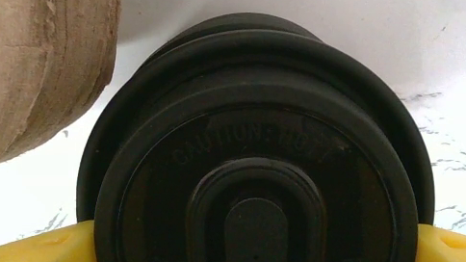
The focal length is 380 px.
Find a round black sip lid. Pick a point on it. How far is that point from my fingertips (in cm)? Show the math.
Where the fingertips would meet: pixel (254, 240), depth ≈ 9.3 cm
Round black sip lid: pixel (256, 177), depth ≈ 7.8 cm
Ahead = object depth - fingertip depth = 7.8 - 9.3 = -1.5 cm
Right of the fingertips ≈ 0.0 cm
Down from the fingertips ≈ -1.9 cm
Straight-line distance = sqrt(ahead^2 + right^2 + down^2) = sqrt((-1.5)^2 + 0.0^2 + (-1.9)^2) = 2.4 cm
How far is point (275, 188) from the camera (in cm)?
7.9
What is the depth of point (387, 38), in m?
0.15
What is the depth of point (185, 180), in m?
0.08
